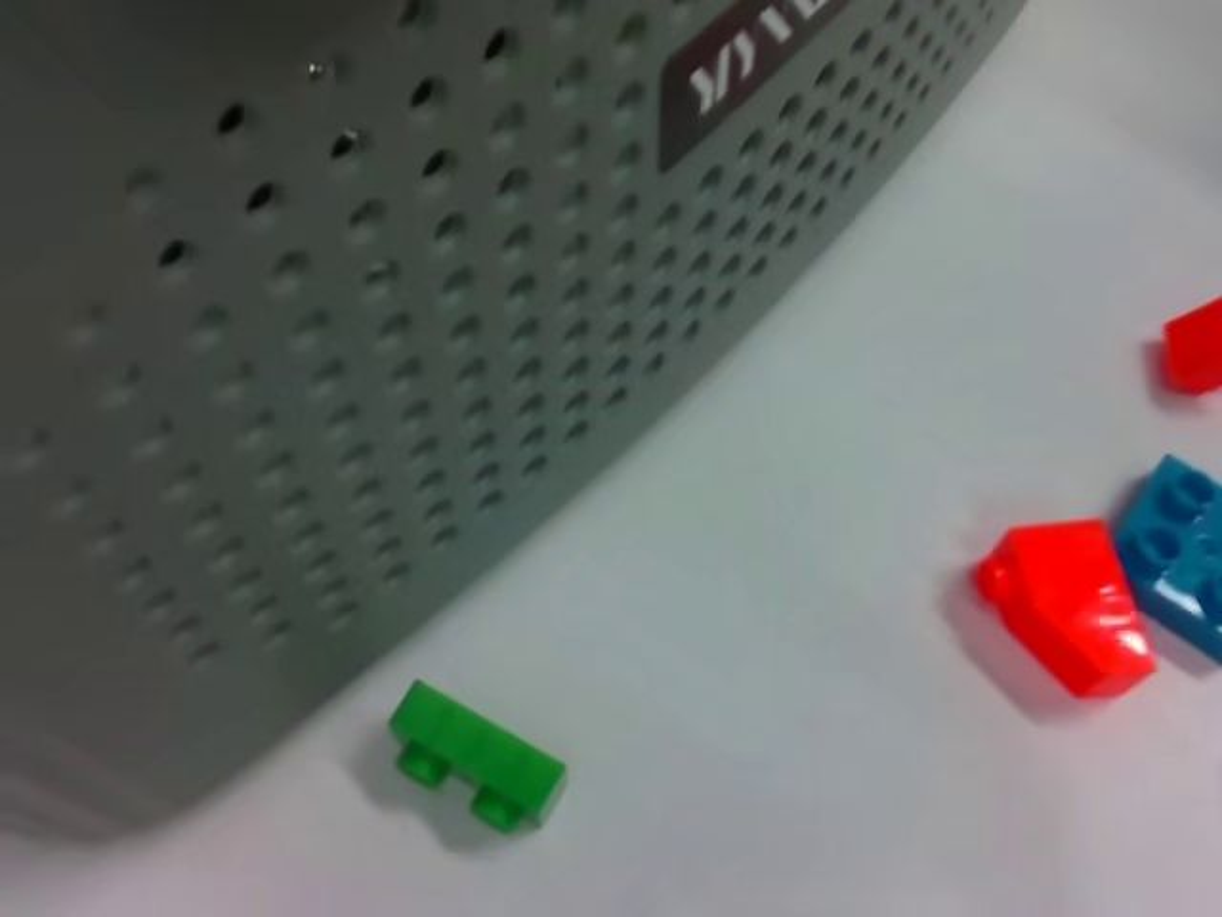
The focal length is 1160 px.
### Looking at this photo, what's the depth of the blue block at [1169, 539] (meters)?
Its depth is about 0.23 meters.

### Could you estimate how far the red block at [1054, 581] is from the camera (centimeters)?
Close to 22 centimeters.

